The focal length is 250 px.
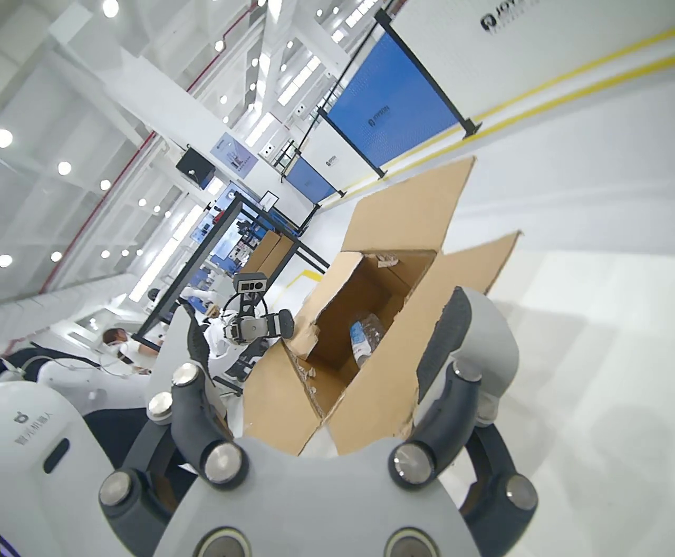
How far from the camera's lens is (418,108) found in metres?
2.253

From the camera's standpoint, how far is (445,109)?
83.37 inches

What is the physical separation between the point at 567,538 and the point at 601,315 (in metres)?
0.213

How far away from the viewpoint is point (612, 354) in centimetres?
23.8

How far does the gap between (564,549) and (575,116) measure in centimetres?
189.6

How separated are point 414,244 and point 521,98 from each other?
2.268 metres

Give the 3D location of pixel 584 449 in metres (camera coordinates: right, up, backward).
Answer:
(0.229, -0.152, -0.219)

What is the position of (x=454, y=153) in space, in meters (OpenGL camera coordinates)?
(1.016, 1.065, -2.106)

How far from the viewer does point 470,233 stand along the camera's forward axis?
1415mm

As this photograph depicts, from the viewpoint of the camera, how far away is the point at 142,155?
458.7cm

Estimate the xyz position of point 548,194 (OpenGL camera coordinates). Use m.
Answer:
(0.999, 0.403, -1.148)

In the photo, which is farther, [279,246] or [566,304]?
[279,246]

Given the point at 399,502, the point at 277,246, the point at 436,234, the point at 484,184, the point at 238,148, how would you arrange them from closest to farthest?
the point at 399,502
the point at 436,234
the point at 277,246
the point at 484,184
the point at 238,148

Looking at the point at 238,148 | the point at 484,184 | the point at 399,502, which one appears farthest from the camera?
the point at 238,148

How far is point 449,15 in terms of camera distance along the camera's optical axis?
1.493 metres

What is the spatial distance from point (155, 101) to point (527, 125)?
14.661 feet

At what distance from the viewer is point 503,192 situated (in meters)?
1.394

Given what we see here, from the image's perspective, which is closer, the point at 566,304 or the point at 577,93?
the point at 566,304

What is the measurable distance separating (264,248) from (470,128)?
2052mm

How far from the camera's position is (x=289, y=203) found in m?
4.046

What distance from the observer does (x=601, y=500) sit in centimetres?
18.9

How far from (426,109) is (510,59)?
2.475 feet
